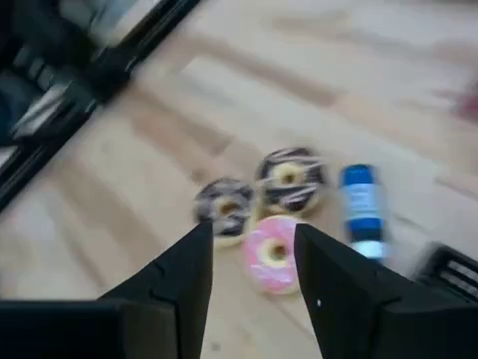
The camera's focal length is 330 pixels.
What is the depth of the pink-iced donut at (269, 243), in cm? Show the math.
True size ~ 7.8 cm
Opposite edges: (270, 292), (271, 216)
Size in pixels = sqrt((271 - 270)**2 + (292 - 216)**2) = 76 px
Depth = focal length * true size / size in pixels = 330 * 7.8 / 76 = 33.9 cm
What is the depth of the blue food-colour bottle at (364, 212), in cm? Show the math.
True size ~ 3.3 cm
Opposite edges: (345, 216), (380, 210)
Size in pixels = sqrt((380 - 345)**2 + (216 - 210)**2) = 36 px
Depth = focal length * true size / size in pixels = 330 * 3.3 / 36 = 30.2 cm
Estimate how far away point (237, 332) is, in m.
0.34
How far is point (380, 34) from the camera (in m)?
0.45
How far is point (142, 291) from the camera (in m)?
0.06
